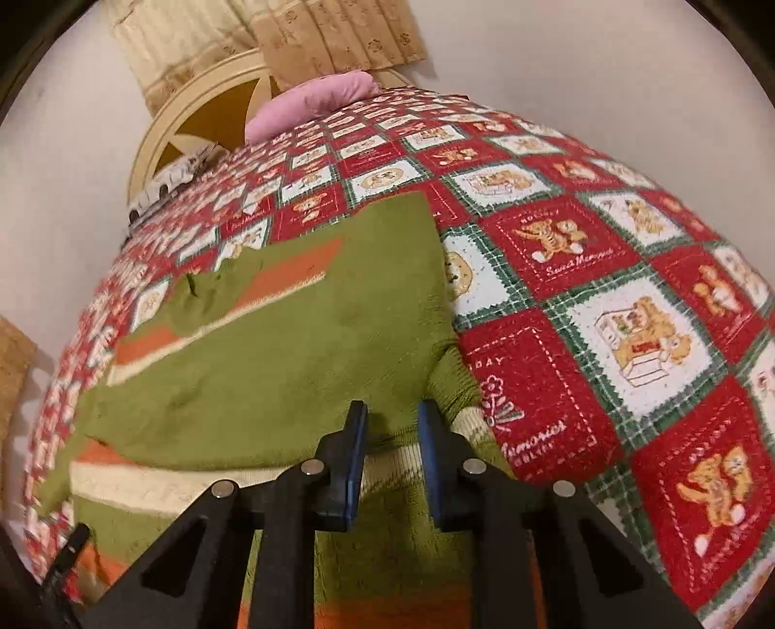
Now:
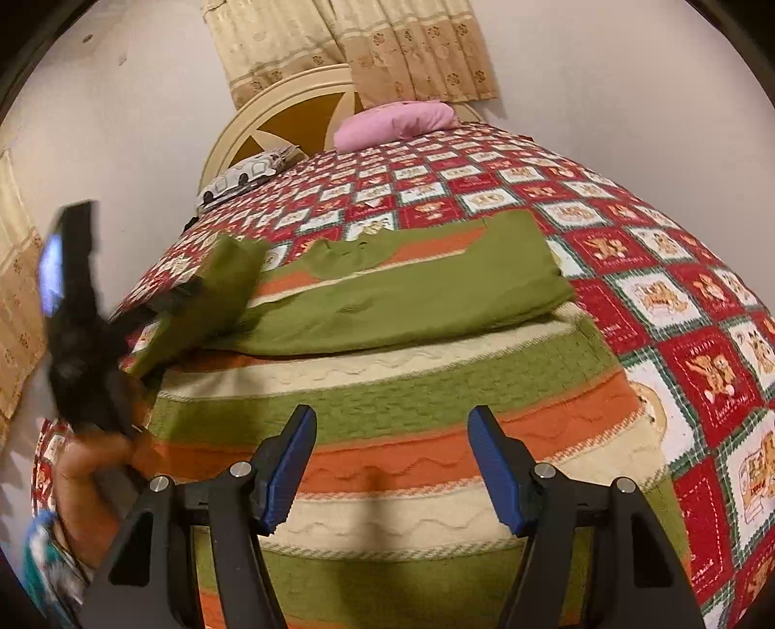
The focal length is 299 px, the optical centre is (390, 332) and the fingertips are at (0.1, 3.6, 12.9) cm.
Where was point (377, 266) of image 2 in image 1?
[223, 317]
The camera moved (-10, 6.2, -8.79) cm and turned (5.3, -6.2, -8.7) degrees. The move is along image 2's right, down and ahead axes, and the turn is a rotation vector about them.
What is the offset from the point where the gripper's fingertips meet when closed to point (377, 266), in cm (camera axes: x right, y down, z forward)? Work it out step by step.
Match in image 1: (223, 317)
Lens distortion: too large to triangulate
Depth ≈ 32.9 cm
Right of the camera = (x - centre x) · depth / focal length = (377 - 390) · 32.9 / 299 = -1.4 cm
Down from the camera = (y - centre y) · depth / focal length = (266 - 332) · 32.9 / 299 = -7.3 cm
Offset = (right, down, depth) - fingertips = (-1.4, -7.3, 32.9) - (0.1, 3.6, 12.9) = (-1.5, -10.9, 20.0) cm
Between the fingers? no
